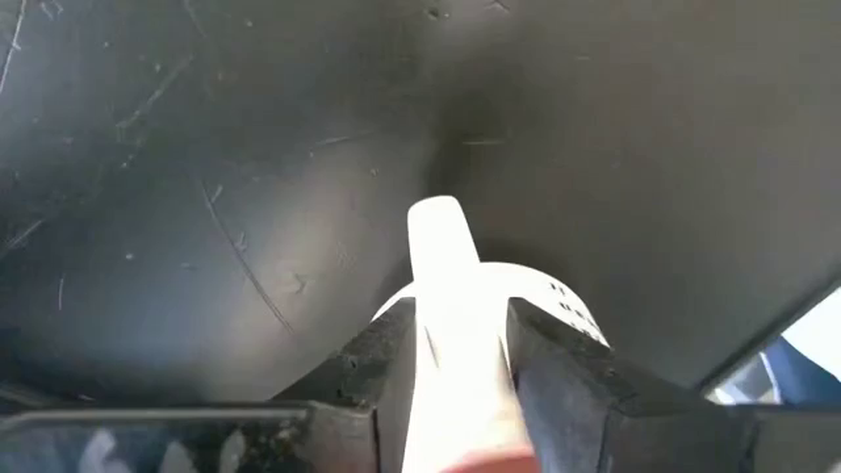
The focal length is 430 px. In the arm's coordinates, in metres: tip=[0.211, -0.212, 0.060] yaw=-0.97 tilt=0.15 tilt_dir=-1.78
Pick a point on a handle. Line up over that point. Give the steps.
Handle: pixel (454, 343)
Spot straight below the gripper: (463, 314)
Gap right in the picture ≈ -0.004 m
Gap up in the picture ≈ 0.001 m
Picture right, in the arm's axes = (cos(yaw), sin(yaw)) = (cos(-0.97), sin(-0.97)) = (0.565, -0.825)
Picture up, in the arm's axes = (-sin(yaw), cos(yaw)) = (0.825, 0.565)
Move = gap right × picture right + gap up × picture up = -0.004 × (0.565, -0.825) + 0.001 × (0.825, 0.565) = (-0.001, 0.004) m
Target = tip + move = (0.211, -0.212) + (-0.001, 0.004) = (0.210, -0.208) m
Length of the move = √((-0.001)² + 0.004²) = 0.004 m
Lined up already (within 0.02 m)? 0.004 < 0.02, so yes
